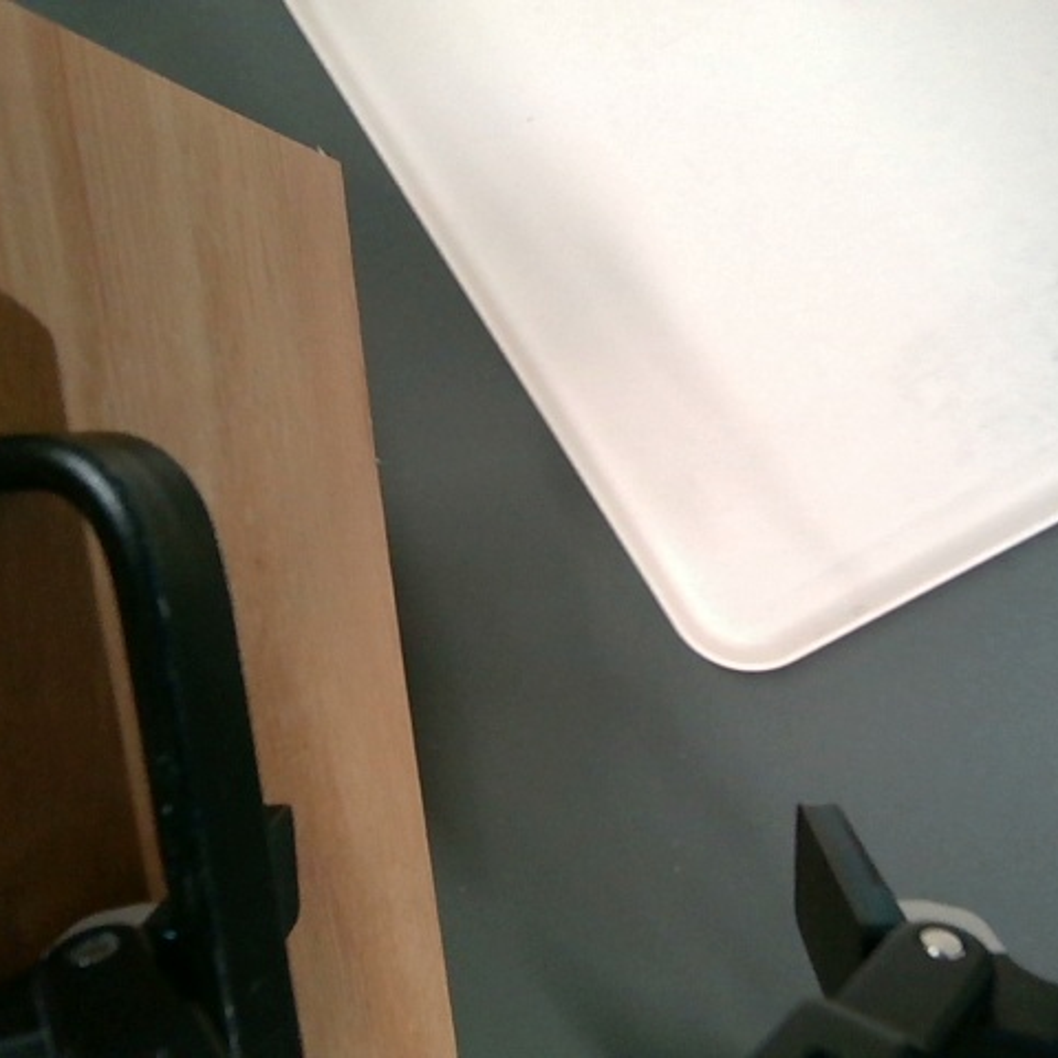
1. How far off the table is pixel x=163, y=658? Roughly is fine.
Its height is 0.28 m.
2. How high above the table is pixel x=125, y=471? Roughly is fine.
It's 0.27 m up.
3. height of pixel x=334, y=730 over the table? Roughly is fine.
Its height is 0.18 m.
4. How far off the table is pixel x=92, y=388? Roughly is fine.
It's 0.24 m up.
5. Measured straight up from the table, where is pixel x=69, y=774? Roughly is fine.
Its height is 0.26 m.
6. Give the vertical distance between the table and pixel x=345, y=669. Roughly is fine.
It's 0.17 m up.
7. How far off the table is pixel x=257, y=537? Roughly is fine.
Its height is 0.20 m.
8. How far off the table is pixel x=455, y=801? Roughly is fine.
It's 0.00 m up.
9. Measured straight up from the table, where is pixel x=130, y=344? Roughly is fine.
It's 0.22 m up.
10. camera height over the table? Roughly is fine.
The camera is at 0.35 m.
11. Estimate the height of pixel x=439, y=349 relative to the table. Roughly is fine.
It's 0.00 m up.
